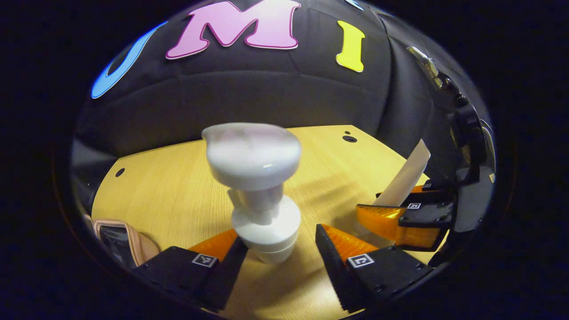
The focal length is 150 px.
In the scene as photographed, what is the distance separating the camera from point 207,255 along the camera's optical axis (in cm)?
6.3

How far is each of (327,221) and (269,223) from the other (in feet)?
0.528

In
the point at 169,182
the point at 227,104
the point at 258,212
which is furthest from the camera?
the point at 227,104

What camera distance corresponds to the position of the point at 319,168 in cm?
33.4

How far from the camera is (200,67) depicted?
24.2cm

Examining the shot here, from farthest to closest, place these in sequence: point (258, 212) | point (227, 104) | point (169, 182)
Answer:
point (227, 104)
point (169, 182)
point (258, 212)

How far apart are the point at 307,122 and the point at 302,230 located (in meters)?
0.450

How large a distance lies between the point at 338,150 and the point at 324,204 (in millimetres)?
224

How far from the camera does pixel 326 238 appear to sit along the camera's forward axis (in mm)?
106

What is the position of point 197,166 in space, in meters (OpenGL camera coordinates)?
(-0.227, -0.010, -0.312)

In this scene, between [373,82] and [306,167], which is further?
[373,82]

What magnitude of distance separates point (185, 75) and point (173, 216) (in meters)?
0.387

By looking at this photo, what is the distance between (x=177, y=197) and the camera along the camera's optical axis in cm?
22.3

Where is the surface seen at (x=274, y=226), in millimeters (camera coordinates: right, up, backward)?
(-9, -50, -90)

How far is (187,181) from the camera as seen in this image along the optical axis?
0.265 metres

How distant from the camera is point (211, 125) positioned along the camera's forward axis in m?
0.396

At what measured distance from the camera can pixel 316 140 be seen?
0.460 m

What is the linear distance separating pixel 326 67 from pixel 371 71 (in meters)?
0.280

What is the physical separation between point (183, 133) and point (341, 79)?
599 mm

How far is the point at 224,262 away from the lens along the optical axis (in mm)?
64

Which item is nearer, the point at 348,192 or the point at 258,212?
the point at 258,212

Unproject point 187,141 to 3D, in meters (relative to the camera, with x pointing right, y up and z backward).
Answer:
(-0.340, 0.083, -0.400)
